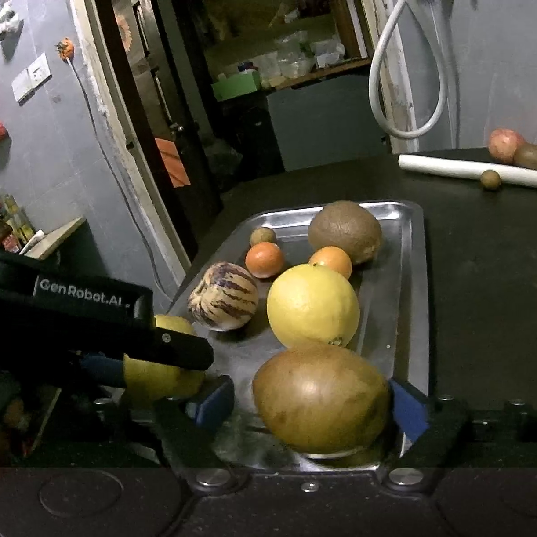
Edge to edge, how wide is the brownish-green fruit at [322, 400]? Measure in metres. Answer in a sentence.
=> Width-wise, the brownish-green fruit at [322, 400] comes in at 0.056 m.
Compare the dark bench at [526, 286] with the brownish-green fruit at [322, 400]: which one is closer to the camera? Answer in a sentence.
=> Of the brownish-green fruit at [322, 400] and the dark bench at [526, 286], the one nearer the lens is the brownish-green fruit.
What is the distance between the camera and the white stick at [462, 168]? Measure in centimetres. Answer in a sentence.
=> The depth of the white stick at [462, 168] is 37.3 cm.
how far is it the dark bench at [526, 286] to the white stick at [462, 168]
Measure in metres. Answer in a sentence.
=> The estimated distance from the white stick at [462, 168] to the dark bench at [526, 286] is 0.226 m.
